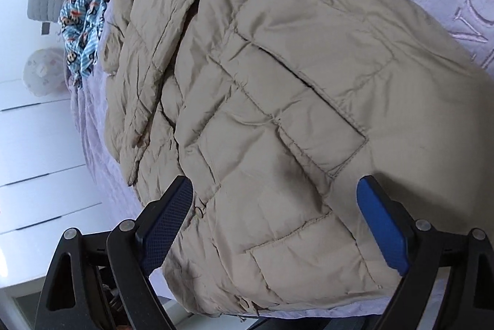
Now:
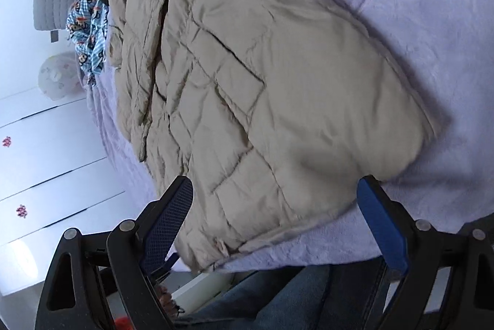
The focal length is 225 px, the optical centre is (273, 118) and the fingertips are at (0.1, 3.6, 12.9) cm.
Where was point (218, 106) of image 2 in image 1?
[279, 155]
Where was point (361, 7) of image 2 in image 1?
[485, 66]
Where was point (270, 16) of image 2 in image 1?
[388, 52]
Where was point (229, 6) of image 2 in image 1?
[312, 24]
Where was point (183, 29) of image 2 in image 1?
[218, 42]
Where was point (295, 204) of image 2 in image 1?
[379, 276]
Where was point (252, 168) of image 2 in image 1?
[325, 237]
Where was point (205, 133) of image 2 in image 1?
[246, 183]
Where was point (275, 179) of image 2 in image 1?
[359, 250]
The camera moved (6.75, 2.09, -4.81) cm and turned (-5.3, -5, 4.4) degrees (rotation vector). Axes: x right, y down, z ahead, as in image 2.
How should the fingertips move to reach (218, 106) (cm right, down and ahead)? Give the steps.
Same point in image 1: (279, 155)
Lens distortion: small
Without the rotation = (279, 155) rotated by (5.3, 5, -4.4) degrees = (301, 133)
Shift in x = 301 - 218 = 83 px
Pixels from centre = 301 - 273 = 28 px
Depth = (focal length · move right - pixels from centre · move ahead) / shift = (225 · 6.75 - 28 · (-4.81)) / 83 = (1518.75 - (-134.68)) / 83 = 1653.43 / 83 = 19.9 cm
Right of the camera = (x - centre x) · depth / focal length = (218 - 273) · 19.9 / 225 = -4.9 cm
Down from the camera = (y - centre y) · depth / focal length = (106 - 118) · 19.9 / 225 = -1.1 cm
From the fingertips = (right, down, depth) - fingertips = (-4.9, -1.1, 19.9) - (0.1, 3.6, 12.9) = (-5.0, -4.7, 7.0) cm
Between the fingers? no
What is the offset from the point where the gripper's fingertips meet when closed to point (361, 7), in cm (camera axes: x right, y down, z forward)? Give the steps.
Same point in image 1: (485, 66)
Lens distortion: too large to triangulate
Depth by eye ≈ 12.6 cm
Right of the camera ≈ 5.8 cm
Down from the camera ≈ -7.2 cm
From the fingertips = (right, down, depth) - fingertips = (5.8, -7.2, 12.6) - (0.1, 3.6, 12.9) = (5.7, -10.8, -0.3) cm
Between the fingers? no
